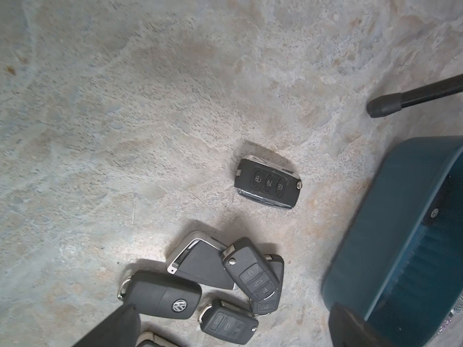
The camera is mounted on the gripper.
Sideways adjustment for the car key seen at x=227, y=322?
=> left by 0.3 inches
Sideways adjustment for the dark teal storage box seen at x=379, y=282?
[A] right by 5.5 inches
[B] left by 5.5 inches
=> A
From the tips of the fingers, how far forward along the approach axis is the car key seen at x=227, y=322?
[A] 2.7 inches
[B] 5.4 inches
=> A
what's the forward distance to the dark teal storage box seen at x=379, y=282 from the fingertips along the tool axis
[A] 6.2 inches
[B] 3.1 inches
=> B
